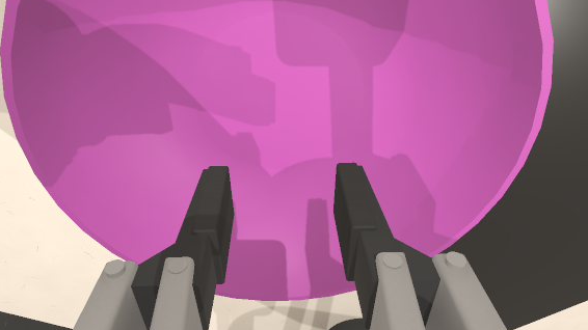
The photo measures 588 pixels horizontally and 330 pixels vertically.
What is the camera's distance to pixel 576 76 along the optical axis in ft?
0.562

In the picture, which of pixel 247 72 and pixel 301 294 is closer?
pixel 247 72

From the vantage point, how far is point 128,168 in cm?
16.6

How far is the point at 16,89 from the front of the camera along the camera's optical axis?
11.8cm

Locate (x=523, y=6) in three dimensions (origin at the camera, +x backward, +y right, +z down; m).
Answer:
(-0.113, 0.067, -0.047)

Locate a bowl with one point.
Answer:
[275, 106]

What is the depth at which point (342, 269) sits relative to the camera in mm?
191

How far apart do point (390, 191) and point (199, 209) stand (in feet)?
0.348

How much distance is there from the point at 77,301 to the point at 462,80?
0.274m

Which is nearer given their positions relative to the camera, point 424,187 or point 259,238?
point 424,187

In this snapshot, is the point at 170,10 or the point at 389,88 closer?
the point at 170,10

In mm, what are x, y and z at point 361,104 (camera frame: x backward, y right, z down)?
(-170, 30, -27)

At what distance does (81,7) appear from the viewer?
119 millimetres

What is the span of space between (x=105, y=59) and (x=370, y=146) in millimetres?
120

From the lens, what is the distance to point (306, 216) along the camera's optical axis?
198mm

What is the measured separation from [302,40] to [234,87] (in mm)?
35

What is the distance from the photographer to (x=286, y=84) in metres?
0.163

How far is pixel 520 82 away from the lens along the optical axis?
0.429 feet
